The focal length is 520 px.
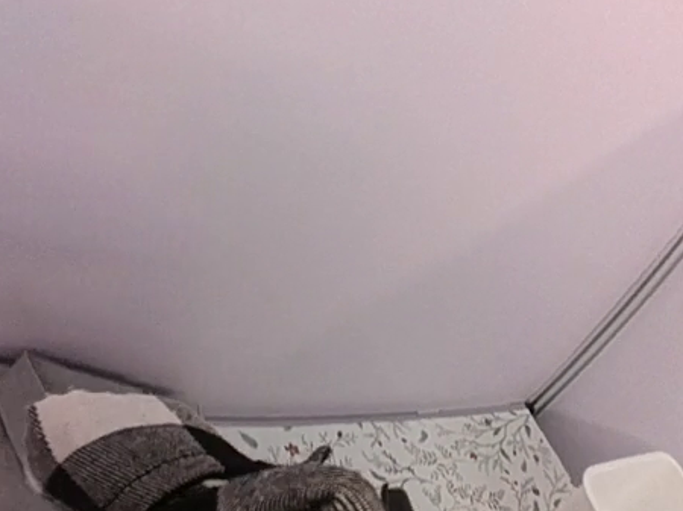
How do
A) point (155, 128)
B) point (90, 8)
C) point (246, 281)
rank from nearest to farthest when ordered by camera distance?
point (90, 8) → point (155, 128) → point (246, 281)

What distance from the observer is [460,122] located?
43.9cm

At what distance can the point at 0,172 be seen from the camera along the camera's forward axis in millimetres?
325

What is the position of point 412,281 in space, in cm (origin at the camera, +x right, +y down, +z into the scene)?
(7.7, 2.8, 56.0)

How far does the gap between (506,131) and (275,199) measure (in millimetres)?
225

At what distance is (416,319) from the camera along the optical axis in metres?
0.610

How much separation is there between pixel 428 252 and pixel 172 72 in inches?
12.62

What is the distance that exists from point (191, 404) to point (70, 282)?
22.8 cm

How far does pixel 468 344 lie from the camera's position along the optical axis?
2.283ft

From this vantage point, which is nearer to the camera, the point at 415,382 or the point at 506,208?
the point at 506,208

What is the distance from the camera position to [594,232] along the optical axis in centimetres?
63.0

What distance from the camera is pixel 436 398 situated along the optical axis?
0.776 metres

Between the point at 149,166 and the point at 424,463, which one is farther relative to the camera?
the point at 424,463

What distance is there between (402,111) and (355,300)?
219mm

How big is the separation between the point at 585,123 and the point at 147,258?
449 mm

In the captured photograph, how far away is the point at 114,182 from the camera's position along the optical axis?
0.368 meters

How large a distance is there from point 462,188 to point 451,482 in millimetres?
435

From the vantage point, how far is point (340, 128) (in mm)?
405

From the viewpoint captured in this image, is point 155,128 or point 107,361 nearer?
point 155,128

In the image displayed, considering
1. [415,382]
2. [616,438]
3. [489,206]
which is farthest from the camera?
[616,438]

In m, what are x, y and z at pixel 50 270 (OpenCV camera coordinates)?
(-0.248, 0.014, 0.395)

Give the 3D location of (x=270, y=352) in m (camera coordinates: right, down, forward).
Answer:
(-0.078, 0.107, 0.560)

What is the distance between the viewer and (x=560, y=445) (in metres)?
0.884
